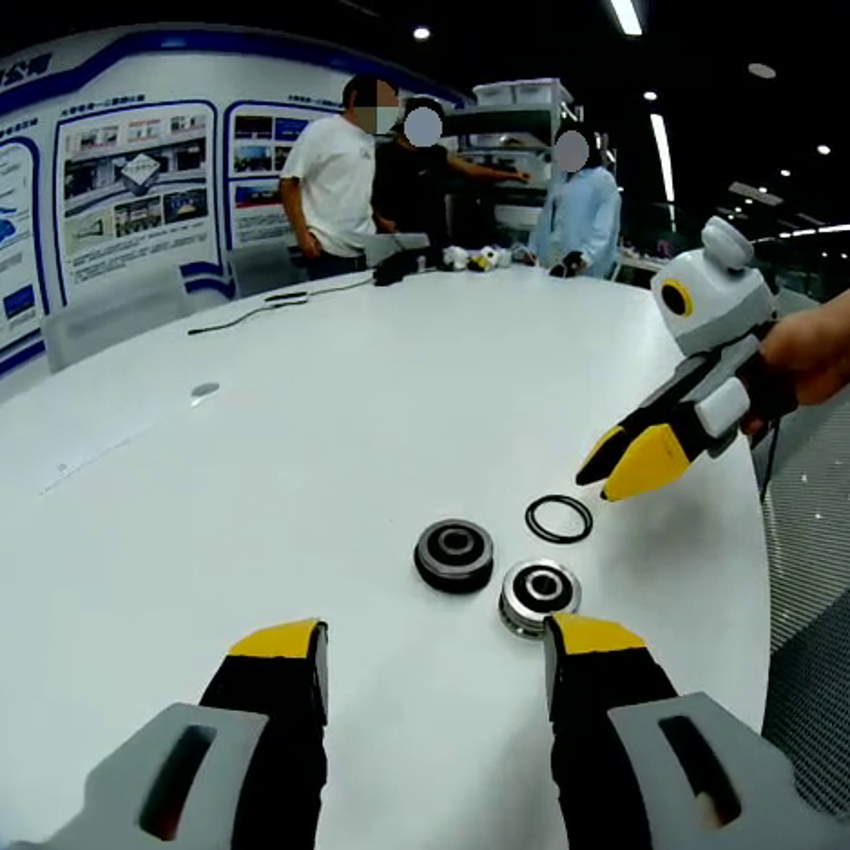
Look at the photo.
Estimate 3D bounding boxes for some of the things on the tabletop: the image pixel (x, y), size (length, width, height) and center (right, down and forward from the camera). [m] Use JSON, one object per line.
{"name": "black metal bearing", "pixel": [452, 555], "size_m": [0.042, 0.039, 0.021], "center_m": [0.016, 0.075, 0.205]}

